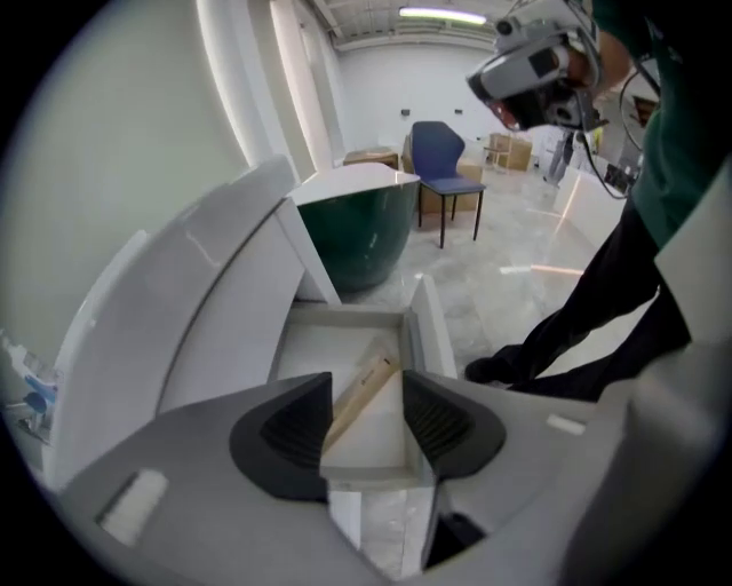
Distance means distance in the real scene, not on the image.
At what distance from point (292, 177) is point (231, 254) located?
15.2cm

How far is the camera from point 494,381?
66.0 centimetres

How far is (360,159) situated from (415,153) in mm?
543

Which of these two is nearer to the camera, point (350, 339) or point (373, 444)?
point (373, 444)

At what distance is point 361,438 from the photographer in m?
0.218

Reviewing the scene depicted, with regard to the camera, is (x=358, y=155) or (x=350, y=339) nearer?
(x=350, y=339)

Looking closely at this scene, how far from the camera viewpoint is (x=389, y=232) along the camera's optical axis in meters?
0.528

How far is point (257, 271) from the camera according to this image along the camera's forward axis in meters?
0.143

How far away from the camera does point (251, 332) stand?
128 mm

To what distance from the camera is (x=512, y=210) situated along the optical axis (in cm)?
155.6

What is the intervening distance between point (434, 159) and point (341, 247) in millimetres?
1165

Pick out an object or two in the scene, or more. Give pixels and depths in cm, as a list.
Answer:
- open drawer [428, 333]: 21.6 cm

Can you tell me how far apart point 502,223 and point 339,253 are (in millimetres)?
1721

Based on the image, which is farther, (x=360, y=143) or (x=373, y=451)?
(x=360, y=143)

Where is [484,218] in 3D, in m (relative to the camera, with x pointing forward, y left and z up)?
(1.463, -1.135, 0.728)

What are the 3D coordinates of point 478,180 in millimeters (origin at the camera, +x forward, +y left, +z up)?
(1300, -1017, 1041)

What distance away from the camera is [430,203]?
1471 mm

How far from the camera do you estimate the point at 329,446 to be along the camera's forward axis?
0.686 feet
